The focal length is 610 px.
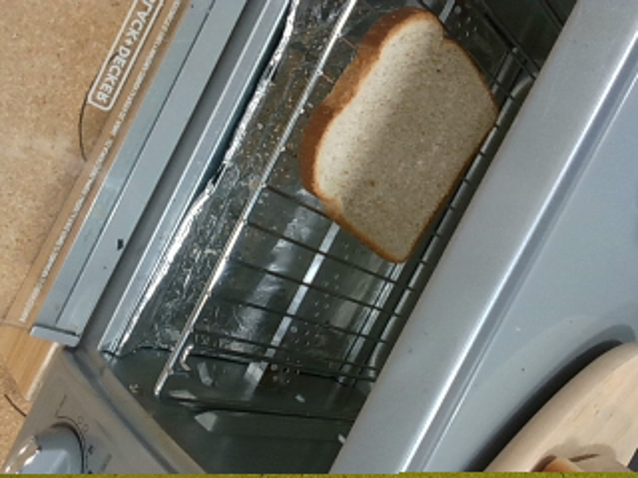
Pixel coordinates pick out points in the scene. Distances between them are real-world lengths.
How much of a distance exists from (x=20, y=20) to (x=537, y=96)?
0.820ft

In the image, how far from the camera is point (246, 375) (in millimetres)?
362

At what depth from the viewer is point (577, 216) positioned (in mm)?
216

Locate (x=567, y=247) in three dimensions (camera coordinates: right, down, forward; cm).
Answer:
(8.5, 0.4, 22.0)

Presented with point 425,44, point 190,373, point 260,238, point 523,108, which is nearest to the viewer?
point 523,108

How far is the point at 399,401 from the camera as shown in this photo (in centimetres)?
21.5

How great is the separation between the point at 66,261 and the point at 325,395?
18.5cm

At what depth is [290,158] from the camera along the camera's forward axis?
0.894ft

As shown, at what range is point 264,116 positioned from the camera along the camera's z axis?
1.015 ft

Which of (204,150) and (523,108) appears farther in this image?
(204,150)

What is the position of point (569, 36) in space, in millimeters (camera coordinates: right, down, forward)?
(82, -68, 209)

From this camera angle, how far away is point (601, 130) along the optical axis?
0.21m

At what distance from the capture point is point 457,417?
214mm

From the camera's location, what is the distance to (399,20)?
0.874 feet

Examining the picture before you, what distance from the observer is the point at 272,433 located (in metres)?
0.31

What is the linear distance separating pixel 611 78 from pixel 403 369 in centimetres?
12.0

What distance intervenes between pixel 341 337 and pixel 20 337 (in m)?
0.21

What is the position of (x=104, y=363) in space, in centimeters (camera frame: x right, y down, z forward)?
(-10.7, 6.1, 29.4)

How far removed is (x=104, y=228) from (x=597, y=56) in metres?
0.22

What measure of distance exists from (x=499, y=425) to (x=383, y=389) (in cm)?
5.3

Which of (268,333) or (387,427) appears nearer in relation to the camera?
(387,427)

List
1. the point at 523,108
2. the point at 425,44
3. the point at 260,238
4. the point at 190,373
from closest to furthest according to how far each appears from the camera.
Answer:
the point at 523,108
the point at 425,44
the point at 190,373
the point at 260,238
